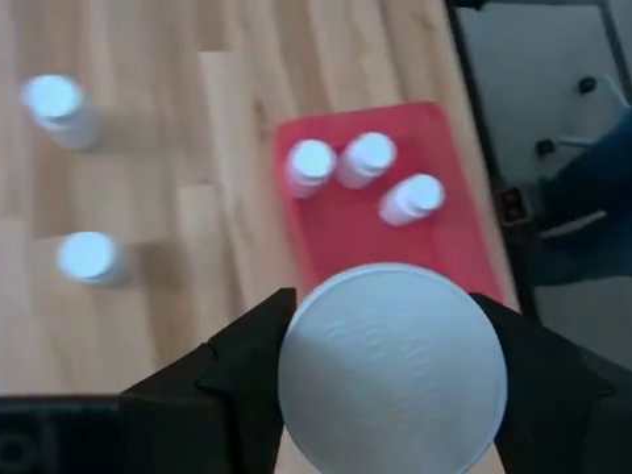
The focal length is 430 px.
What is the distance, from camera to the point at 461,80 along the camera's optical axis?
1.766ft

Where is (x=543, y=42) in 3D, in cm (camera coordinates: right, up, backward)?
(99.7, 85.3, -179.6)

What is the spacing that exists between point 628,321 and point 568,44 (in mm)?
1239

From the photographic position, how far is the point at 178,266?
1.368 feet

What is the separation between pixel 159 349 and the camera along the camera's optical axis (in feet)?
1.312

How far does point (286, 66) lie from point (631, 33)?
7.521 feet

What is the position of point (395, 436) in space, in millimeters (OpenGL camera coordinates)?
(15, -37, -78)

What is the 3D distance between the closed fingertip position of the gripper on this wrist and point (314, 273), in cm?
33.8

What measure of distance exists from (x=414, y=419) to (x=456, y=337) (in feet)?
0.056

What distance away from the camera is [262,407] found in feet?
0.256

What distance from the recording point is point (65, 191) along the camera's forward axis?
405 mm

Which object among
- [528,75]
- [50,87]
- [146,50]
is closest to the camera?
[50,87]

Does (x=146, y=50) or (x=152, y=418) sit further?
(x=146, y=50)

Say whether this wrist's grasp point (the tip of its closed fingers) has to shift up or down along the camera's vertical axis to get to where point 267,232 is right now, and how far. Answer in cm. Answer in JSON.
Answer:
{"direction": "up", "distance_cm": 2.5}

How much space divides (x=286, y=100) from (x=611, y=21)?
2238mm

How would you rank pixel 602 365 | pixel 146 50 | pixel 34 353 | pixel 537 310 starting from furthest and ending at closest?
1. pixel 537 310
2. pixel 146 50
3. pixel 34 353
4. pixel 602 365

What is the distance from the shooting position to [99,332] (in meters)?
0.391

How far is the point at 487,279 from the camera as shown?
0.432m

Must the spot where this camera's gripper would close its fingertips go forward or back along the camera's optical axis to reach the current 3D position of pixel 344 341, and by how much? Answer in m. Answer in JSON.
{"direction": "back", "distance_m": 0.029}

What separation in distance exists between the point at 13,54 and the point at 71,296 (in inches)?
9.16

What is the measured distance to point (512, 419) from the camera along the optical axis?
0.079 metres

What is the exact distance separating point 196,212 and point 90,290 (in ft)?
0.382

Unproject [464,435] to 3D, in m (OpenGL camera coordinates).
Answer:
(0.027, -0.037, -0.076)

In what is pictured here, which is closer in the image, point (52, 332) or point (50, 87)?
point (50, 87)

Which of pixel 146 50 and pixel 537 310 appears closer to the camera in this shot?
pixel 146 50

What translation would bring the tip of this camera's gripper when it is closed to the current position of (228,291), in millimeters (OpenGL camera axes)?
(-103, -33, -315)

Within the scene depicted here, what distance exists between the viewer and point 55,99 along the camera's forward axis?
35.0cm
